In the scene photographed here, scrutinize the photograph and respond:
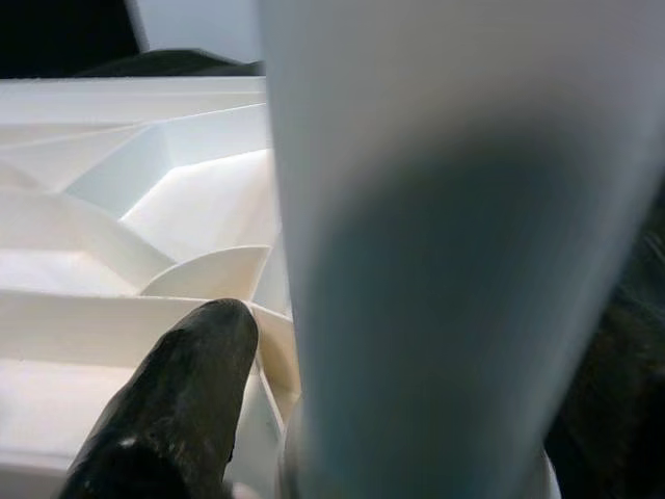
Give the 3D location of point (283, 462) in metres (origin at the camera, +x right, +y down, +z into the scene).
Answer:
(-0.010, 0.045, 0.086)

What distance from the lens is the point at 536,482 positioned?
0.222ft

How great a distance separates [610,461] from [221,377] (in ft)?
0.201

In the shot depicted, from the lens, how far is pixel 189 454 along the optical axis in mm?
62

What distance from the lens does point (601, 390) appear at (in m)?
0.063

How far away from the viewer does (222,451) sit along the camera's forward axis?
74 mm

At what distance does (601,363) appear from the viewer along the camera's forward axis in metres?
0.064

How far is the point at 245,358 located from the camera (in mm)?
89

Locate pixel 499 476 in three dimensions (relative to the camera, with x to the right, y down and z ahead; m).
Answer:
(0.026, 0.036, 0.065)

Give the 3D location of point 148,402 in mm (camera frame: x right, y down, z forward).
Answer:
(-27, 23, 61)

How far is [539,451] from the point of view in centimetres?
6.9

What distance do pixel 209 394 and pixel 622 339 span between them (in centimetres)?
6.4

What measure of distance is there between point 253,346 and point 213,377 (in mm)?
22

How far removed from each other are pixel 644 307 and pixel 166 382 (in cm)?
7.4

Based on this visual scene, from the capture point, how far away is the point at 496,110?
77 millimetres

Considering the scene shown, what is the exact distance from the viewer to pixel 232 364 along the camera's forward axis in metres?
0.080

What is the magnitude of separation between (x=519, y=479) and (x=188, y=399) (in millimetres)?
53
